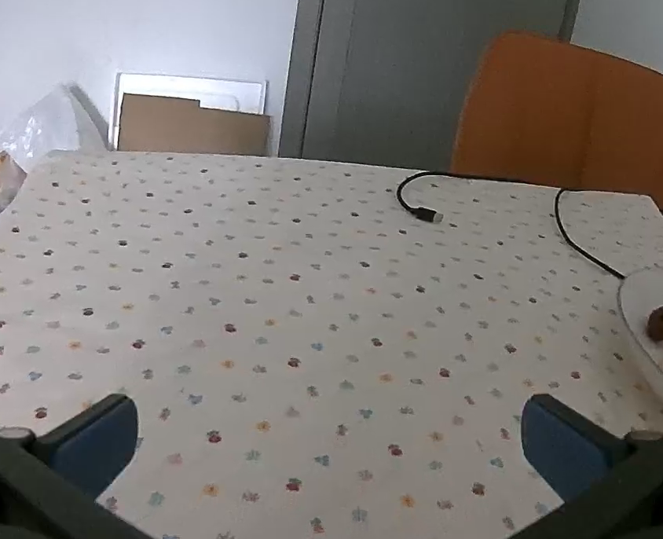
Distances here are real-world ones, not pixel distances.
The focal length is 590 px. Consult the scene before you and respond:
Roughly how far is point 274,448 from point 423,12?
5.360 ft

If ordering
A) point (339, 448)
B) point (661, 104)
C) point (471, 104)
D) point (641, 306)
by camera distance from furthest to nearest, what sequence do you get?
point (661, 104)
point (471, 104)
point (641, 306)
point (339, 448)

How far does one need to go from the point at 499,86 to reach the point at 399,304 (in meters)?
0.49

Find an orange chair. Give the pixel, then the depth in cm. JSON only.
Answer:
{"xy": [583, 122], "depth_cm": 82.8}

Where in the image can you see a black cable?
(426, 215)

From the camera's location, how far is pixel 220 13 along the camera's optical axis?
1580 millimetres

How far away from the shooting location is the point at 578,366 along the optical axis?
35.7 centimetres

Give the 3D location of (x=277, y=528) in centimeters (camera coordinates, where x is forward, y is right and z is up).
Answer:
(23.4, -2.3, -11.1)

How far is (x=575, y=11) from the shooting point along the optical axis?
1656 mm

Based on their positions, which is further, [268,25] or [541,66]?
[268,25]

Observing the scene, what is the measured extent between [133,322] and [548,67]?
2.355 ft

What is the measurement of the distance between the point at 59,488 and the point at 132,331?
267mm

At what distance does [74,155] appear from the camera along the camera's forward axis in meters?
0.54

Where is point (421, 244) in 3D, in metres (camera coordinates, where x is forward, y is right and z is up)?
(0.476, 0.073, 0.020)

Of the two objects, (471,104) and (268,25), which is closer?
(471,104)

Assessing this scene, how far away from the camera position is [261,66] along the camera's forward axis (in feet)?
5.50

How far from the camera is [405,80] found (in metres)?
1.74

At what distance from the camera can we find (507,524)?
24.7cm

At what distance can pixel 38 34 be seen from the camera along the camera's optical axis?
1518mm
